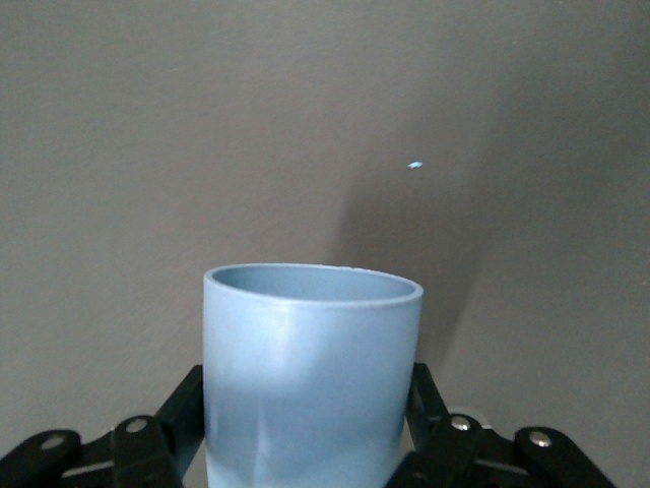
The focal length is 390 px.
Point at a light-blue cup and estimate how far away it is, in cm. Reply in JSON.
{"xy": [310, 343], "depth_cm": 10.4}
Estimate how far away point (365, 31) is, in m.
0.24
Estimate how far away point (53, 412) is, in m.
0.26
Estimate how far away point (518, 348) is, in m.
0.25
